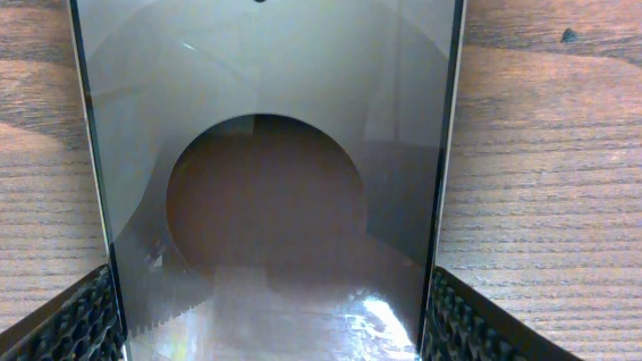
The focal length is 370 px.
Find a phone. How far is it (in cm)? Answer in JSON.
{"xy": [270, 69], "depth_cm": 7.6}
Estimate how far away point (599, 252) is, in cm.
9.4
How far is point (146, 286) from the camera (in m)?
0.09
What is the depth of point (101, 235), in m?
0.10
